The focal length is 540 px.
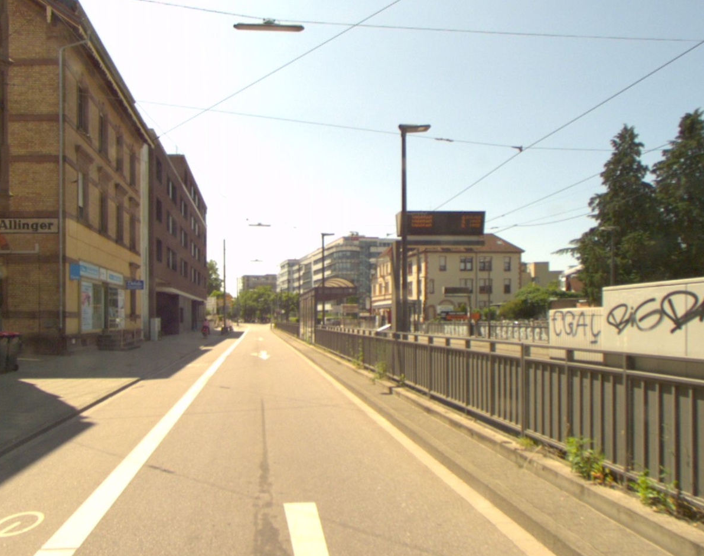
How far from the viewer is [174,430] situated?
754 centimetres

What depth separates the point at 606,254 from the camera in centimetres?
4451

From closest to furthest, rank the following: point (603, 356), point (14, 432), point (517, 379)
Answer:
point (603, 356), point (517, 379), point (14, 432)

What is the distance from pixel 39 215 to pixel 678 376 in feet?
67.7

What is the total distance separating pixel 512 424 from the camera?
5549 millimetres

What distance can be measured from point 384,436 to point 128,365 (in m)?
12.5

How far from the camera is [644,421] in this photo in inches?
149

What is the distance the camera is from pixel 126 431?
7.46 meters

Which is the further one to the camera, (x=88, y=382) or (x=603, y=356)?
(x=88, y=382)

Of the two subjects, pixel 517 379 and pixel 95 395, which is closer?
pixel 517 379

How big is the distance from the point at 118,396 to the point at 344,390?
4.79 meters

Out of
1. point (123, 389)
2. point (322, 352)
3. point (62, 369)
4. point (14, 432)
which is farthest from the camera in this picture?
point (322, 352)

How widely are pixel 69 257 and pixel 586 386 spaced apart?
761 inches

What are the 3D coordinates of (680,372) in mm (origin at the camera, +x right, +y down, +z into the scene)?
(1906, 585, 3569)

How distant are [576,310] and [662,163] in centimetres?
2260

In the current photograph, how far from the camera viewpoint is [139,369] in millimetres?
16149

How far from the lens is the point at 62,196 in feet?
62.0

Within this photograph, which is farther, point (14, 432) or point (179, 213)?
point (179, 213)

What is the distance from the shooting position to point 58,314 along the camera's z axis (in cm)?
1854

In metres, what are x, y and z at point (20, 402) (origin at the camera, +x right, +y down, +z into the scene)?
(-6.23, 2.32, 9.00)

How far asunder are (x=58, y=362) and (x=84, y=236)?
227 inches

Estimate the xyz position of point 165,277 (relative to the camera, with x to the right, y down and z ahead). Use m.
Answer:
(-14.35, -0.09, 38.76)

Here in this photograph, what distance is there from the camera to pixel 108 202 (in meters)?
24.6
